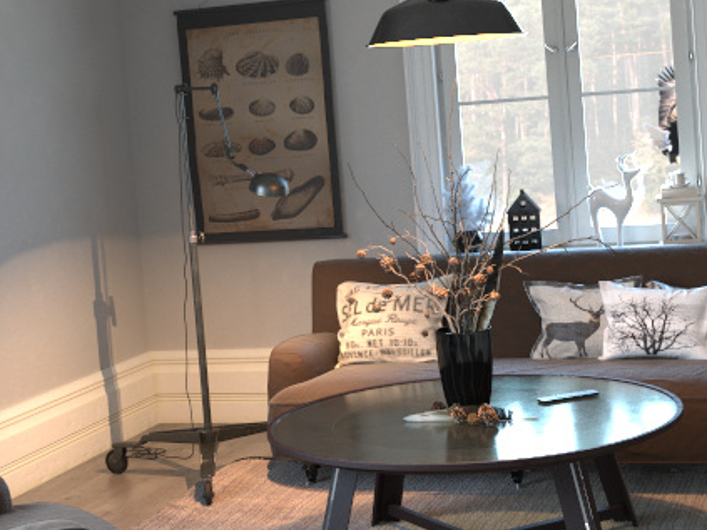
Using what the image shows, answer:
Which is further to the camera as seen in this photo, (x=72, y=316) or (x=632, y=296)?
(x=72, y=316)

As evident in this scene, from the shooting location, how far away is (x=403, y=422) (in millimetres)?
4667

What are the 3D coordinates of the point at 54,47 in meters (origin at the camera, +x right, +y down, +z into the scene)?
(-1.34, -0.97, 6.60)

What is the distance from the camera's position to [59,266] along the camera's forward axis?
21.6 feet

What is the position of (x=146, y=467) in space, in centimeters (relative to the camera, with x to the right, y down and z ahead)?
(-90, 87, 646)

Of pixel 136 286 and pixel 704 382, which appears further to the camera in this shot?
pixel 136 286

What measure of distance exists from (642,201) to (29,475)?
2.90 metres

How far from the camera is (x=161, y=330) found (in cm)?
735

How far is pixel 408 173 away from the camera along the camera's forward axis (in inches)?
270

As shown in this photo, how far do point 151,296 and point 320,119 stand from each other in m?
1.27

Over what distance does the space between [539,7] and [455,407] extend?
258 centimetres

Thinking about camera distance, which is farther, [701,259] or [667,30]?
[667,30]

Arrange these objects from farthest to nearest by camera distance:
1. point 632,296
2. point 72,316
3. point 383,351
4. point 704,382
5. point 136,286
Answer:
1. point 136,286
2. point 72,316
3. point 383,351
4. point 632,296
5. point 704,382

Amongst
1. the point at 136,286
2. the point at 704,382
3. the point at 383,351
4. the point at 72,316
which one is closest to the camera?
the point at 704,382

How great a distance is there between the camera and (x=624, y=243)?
664cm

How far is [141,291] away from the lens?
7.33m

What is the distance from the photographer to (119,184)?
7.15 m

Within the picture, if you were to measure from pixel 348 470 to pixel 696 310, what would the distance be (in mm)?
1813

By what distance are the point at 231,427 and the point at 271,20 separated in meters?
1.95

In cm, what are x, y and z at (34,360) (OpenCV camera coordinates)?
(-136, 40, 636)

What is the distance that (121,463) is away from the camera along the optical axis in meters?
6.35

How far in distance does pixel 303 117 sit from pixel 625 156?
5.00 ft

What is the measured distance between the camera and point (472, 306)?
15.2 feet
